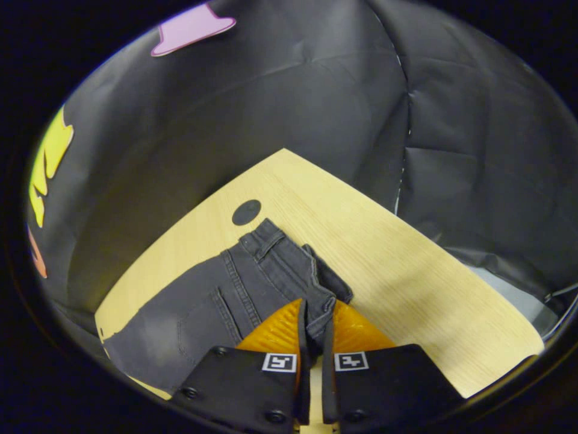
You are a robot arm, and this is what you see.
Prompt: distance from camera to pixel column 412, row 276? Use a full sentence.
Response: Pixel column 412, row 276 has a depth from the camera of 0.118 m.

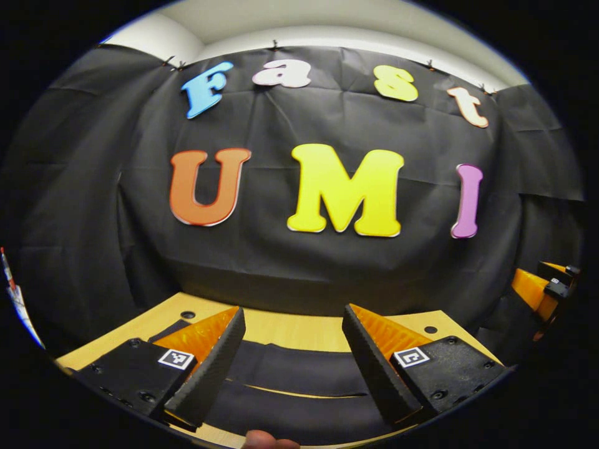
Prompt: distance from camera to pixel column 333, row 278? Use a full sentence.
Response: Pixel column 333, row 278 has a depth from the camera of 0.578 m.

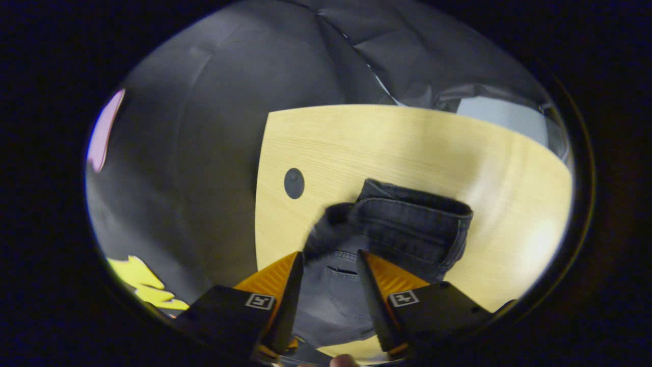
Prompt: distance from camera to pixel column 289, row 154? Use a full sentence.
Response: Pixel column 289, row 154 has a depth from the camera of 0.276 m.

